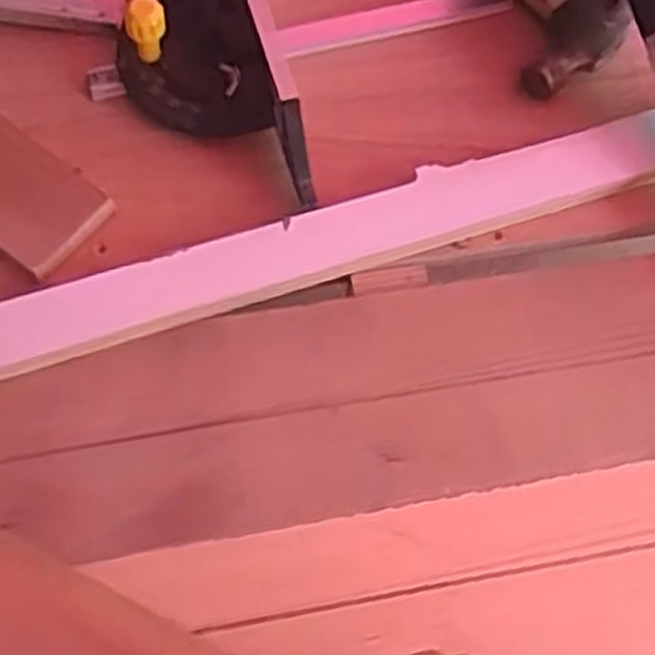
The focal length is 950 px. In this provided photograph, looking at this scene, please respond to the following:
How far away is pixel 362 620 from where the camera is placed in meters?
0.558

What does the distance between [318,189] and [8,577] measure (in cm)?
35.3

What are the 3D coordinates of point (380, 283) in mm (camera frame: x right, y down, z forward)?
(35, -30, 635)

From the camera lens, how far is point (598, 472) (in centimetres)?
59.2

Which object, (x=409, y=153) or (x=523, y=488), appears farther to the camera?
(x=409, y=153)

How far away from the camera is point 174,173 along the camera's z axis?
2.170ft

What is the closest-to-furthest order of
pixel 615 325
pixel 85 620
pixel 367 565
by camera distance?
pixel 85 620 → pixel 367 565 → pixel 615 325

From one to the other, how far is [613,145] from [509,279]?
126 mm

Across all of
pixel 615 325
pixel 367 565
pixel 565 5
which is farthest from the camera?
pixel 565 5

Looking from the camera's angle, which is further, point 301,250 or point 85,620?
point 301,250

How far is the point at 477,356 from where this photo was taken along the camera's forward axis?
612 millimetres

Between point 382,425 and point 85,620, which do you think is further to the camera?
point 382,425

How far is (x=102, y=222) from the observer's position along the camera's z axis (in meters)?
0.637

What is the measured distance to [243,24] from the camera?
0.638m

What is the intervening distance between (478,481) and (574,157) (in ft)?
0.763

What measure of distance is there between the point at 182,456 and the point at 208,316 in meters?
0.089

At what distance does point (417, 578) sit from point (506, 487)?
0.076 metres

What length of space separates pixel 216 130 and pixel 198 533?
0.270 meters

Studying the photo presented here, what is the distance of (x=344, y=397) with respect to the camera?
0.598m

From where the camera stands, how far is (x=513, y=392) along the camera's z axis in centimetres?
60.6

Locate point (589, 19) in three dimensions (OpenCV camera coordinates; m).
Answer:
(0.195, -0.229, 0.688)

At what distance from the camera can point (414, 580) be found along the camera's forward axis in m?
0.567

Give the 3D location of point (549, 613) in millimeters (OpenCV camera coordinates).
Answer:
(128, 163, 564)
